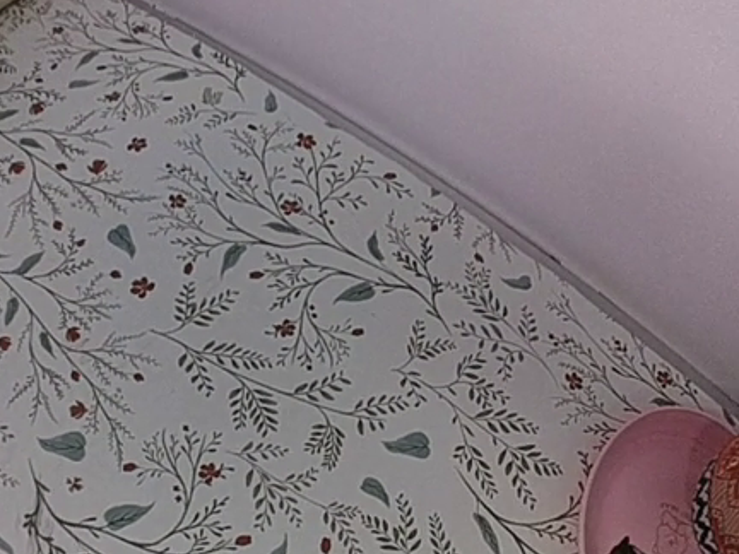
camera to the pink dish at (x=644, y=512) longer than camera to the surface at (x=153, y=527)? yes
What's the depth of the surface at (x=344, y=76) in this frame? around 51 centimetres
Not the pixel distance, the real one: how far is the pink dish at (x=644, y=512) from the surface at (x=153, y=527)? around 34 centimetres
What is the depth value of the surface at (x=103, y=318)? around 38 centimetres
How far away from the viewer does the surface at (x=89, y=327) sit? around 37 centimetres
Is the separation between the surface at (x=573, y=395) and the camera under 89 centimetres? yes
